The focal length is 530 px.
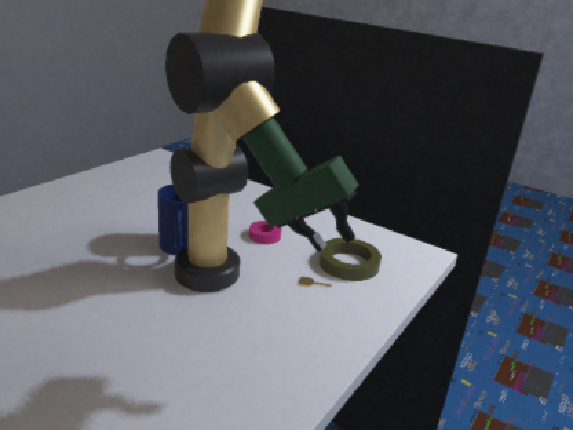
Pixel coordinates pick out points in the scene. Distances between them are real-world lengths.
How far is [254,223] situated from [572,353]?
5.956 feet

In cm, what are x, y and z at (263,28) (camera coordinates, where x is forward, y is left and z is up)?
(142.4, 6.1, 50.5)

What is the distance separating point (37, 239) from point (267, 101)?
59.9 centimetres

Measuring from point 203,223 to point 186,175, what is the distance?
84 millimetres

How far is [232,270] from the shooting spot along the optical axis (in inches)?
33.63

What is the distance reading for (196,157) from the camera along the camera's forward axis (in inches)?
29.98

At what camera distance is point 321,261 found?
3.077 feet

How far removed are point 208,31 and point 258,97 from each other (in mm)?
87

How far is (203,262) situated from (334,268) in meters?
0.226

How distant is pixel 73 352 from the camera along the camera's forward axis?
2.323 feet

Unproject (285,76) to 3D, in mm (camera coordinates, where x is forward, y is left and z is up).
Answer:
(1434, 2, 378)

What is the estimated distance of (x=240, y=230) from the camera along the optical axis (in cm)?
104.3

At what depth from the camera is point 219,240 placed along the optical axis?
83.8 cm

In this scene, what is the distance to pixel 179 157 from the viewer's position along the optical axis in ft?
2.555

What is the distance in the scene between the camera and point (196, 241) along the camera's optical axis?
2.737 feet

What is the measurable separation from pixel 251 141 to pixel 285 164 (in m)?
0.045

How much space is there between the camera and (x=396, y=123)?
1.294 m

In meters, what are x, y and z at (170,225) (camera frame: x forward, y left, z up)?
(0.918, 0.201, -0.017)
